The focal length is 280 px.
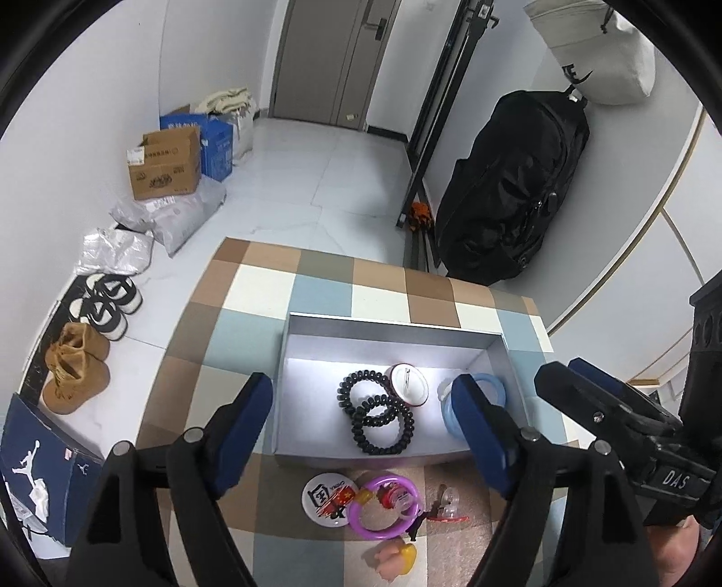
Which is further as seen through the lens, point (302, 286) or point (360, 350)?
point (302, 286)

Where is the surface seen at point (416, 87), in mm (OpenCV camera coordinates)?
(458, -1796, 1713)

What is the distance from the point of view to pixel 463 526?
0.164m

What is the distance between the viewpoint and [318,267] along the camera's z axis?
31.2cm

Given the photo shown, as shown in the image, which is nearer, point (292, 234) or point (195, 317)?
point (195, 317)

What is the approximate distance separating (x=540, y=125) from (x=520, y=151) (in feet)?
0.219

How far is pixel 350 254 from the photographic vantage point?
999 mm

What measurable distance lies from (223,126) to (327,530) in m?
1.383

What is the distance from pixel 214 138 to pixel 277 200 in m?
0.415

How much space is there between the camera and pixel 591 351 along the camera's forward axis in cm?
39.2

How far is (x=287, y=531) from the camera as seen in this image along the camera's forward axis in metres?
0.142

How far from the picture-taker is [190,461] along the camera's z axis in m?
0.056

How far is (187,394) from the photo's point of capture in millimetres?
186

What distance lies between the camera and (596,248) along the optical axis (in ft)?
1.096

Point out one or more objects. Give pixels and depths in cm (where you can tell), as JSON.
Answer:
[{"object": "purple ring", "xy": [384, 506]}, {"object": "grey open box", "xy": [388, 326], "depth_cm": 20.7}, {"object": "white badge", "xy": [327, 492], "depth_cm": 16.5}, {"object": "round red-rimmed badge", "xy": [409, 386], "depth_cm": 23.2}, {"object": "checkered table", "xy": [316, 285], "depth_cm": 29.5}, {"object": "light blue ring", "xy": [494, 391]}]

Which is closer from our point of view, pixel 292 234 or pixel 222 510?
pixel 222 510

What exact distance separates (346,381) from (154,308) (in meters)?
0.745

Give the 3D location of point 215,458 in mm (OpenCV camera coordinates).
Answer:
(-40, 41, 60)
